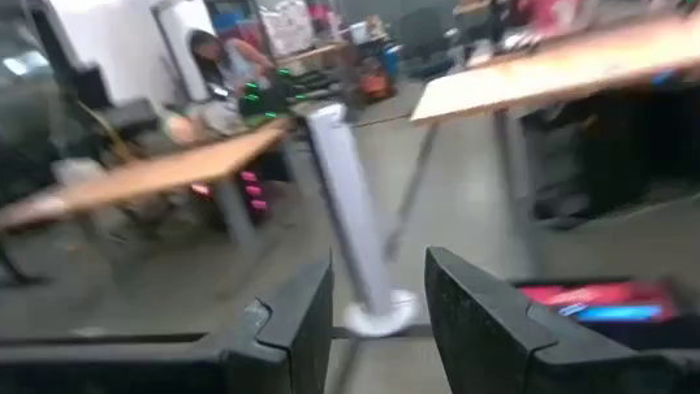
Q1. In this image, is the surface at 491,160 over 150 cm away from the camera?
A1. Yep

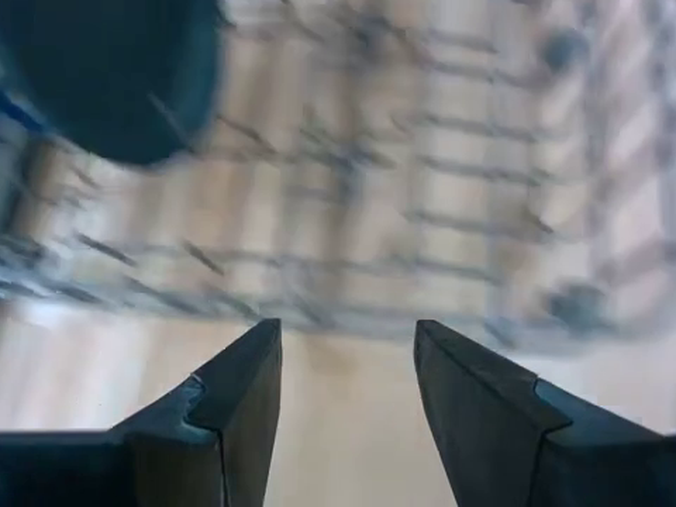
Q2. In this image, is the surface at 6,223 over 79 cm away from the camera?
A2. Nope

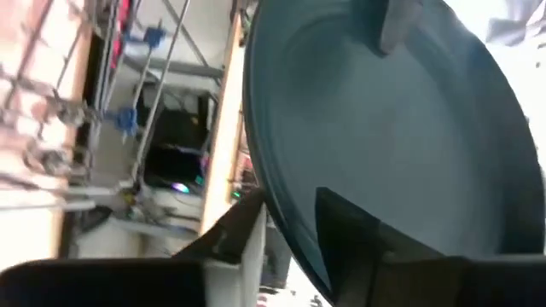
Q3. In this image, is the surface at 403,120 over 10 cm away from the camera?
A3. Yep

